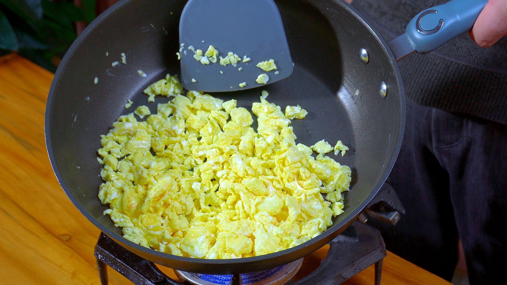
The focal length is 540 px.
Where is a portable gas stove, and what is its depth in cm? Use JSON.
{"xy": [328, 272], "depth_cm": 40.9}
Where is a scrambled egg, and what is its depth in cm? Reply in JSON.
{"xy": [215, 178], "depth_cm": 48.9}
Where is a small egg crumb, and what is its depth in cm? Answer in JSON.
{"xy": [164, 88], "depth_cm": 54.8}
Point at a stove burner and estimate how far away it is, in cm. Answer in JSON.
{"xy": [246, 278], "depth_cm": 43.0}
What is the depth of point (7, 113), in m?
0.575
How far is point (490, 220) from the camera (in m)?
0.538
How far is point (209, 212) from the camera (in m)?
0.464
